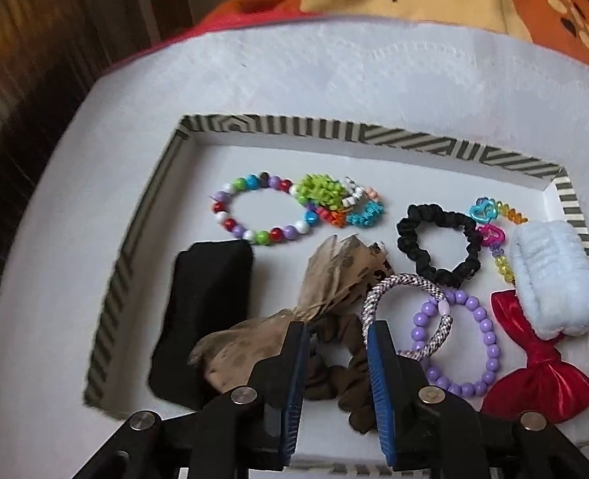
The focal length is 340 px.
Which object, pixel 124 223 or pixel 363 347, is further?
pixel 124 223

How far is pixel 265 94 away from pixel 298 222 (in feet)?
0.42

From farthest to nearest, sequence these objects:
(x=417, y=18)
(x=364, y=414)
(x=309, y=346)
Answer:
(x=417, y=18), (x=364, y=414), (x=309, y=346)

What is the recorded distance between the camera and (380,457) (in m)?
0.16

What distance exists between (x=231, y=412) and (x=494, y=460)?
6.5 cm

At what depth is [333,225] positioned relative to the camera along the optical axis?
23.8 cm

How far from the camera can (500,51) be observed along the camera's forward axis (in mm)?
256

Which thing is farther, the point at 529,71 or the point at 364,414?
the point at 529,71

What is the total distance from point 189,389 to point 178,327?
0.115ft

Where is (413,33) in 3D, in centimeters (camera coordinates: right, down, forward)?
(11.0, -20.7, 27.3)

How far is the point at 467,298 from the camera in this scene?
20.0cm

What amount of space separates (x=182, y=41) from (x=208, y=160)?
0.510 feet

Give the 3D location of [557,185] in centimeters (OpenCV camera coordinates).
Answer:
(22.6, -4.9, 22.4)

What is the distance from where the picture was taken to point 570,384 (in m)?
0.14

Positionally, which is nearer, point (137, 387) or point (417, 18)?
point (137, 387)

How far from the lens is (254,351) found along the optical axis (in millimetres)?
163

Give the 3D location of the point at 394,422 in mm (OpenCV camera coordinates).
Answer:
(23, 44, 69)

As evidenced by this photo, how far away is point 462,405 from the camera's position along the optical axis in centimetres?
6.8

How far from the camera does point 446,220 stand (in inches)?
9.02

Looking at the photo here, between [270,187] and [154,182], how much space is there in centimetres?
8.9

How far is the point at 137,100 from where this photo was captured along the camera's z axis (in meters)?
0.30

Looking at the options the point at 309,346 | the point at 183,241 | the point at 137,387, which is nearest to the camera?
the point at 309,346

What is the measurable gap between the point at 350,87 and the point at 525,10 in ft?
0.94
